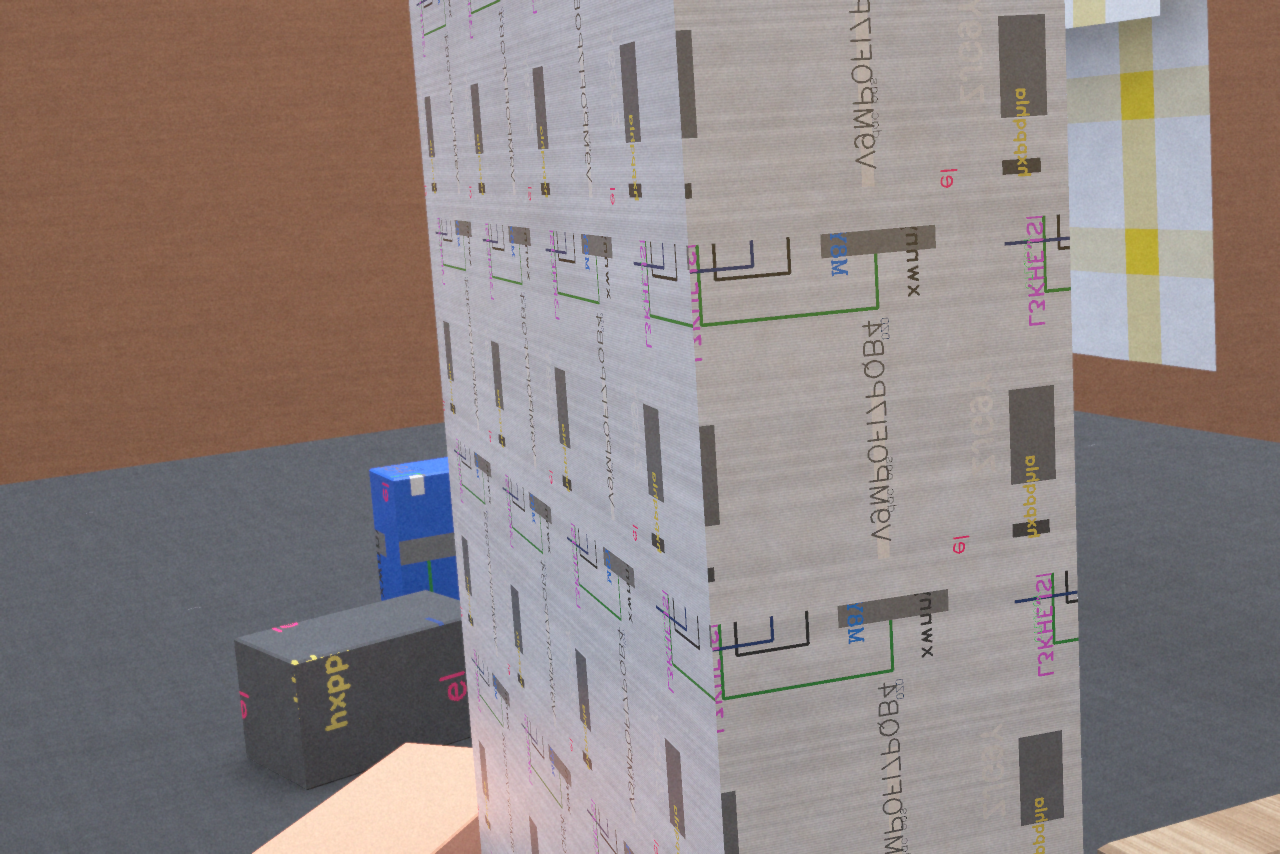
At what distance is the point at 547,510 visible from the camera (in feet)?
1.026

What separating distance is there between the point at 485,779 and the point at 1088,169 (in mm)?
280

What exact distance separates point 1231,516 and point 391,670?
459 mm

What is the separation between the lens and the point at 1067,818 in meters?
0.250

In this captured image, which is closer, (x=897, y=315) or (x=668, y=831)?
(x=897, y=315)

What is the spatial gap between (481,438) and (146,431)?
325.2cm

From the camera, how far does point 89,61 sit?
3.333 metres

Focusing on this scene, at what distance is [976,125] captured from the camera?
0.229 m

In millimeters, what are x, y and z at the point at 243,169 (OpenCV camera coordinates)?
(-812, -527, 3412)

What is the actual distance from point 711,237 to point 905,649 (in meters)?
0.066

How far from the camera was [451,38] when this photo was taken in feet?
1.142

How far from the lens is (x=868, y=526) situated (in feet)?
0.764

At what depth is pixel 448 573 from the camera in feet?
2.291

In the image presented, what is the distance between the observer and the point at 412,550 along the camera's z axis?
69.0 cm

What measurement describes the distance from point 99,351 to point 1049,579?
3393 mm

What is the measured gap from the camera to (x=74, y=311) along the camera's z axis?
133.95 inches

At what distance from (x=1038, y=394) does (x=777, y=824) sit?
0.071 m

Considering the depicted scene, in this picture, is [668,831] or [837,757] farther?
[668,831]

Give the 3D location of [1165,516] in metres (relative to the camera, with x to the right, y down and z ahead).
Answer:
(0.261, 0.044, 0.826)

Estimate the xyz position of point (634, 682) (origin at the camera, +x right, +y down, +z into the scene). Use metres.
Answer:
(-0.001, 0.041, 0.268)
